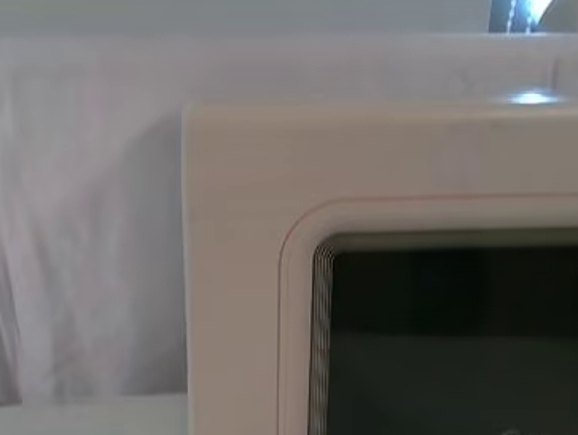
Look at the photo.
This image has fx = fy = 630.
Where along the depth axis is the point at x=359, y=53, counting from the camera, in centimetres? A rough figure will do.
59 cm or so.
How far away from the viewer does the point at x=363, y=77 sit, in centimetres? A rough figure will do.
Close to 60 cm.
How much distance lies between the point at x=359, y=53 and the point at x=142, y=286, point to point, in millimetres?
About 293 mm apart.
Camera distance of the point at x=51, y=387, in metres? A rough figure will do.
The point at x=51, y=387 sits about 0.59 m away.
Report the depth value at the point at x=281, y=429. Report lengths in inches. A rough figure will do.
It's roughly 11 in from the lens.
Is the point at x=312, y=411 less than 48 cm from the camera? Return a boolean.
True
